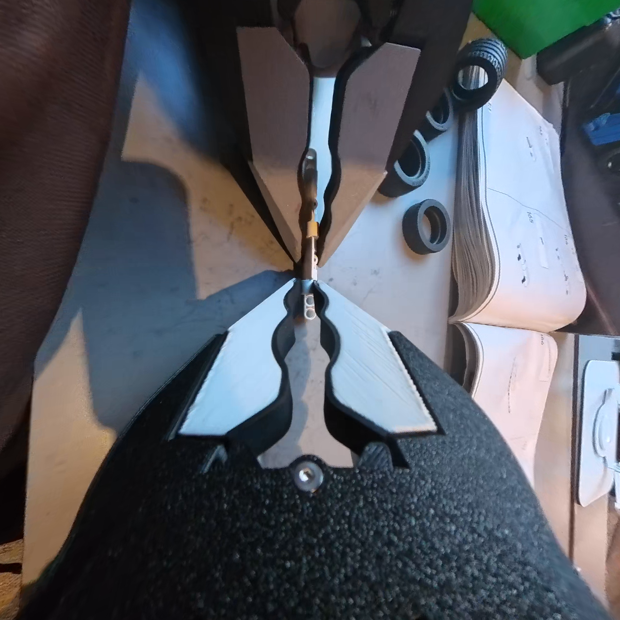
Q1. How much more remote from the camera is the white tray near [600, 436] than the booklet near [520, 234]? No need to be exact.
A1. Approximately 18 cm.

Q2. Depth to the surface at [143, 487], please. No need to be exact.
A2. Depth: 5 cm.

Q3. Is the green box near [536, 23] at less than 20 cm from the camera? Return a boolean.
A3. false

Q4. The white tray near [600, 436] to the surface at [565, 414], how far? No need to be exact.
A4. Just about 12 cm.

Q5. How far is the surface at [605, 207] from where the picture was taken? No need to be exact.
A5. Its depth is about 31 cm.

